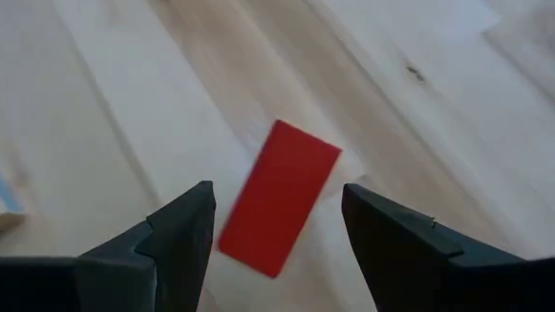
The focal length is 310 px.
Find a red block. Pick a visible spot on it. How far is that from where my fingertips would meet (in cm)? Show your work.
Where the fingertips would meet: at (286, 197), depth: about 10.9 cm
Red block: at (297, 158), depth: about 12.6 cm
Ahead = object depth - fingertip depth = 12.6 - 10.9 = 1.7 cm
Right of the fingertips: about 0.6 cm
Down from the fingertips: about -1.2 cm
Straight-line distance = sqrt(ahead^2 + right^2 + down^2) = sqrt(1.7^2 + 0.6^2 + (-1.2)^2) = 2.2 cm
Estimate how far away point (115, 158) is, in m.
0.142
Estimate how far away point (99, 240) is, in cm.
12.9
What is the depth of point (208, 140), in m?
0.147
